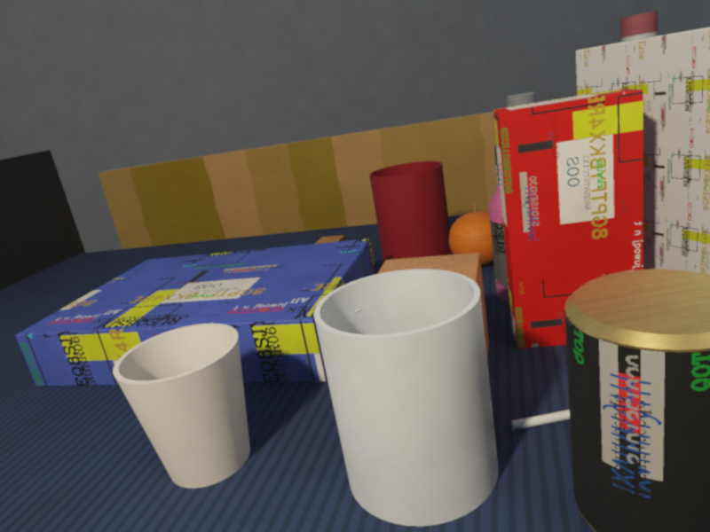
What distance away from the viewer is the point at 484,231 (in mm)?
571

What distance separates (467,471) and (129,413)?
11.22 inches

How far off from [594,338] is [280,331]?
0.255 metres

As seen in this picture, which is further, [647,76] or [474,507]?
[647,76]

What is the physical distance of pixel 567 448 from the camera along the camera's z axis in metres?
0.306

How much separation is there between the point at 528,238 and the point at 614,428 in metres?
0.192

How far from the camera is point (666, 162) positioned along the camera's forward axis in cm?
38.7

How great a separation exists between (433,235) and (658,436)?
1.449 ft

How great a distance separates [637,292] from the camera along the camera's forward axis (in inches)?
9.11

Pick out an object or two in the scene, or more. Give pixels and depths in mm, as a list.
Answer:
- mug [411,393]: 246 mm
- box [568,202]: 376 mm
- cup [191,402]: 302 mm

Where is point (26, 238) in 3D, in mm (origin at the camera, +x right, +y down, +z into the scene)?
(-566, -48, 924)

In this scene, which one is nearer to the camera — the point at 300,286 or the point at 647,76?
the point at 647,76

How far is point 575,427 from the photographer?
9.56 inches

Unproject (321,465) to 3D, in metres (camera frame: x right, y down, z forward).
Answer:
(-0.020, 0.122, 0.328)

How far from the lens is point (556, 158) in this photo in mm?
367

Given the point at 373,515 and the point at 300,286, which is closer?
the point at 373,515

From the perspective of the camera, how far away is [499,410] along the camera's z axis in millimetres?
349

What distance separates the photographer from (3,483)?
36.6 centimetres
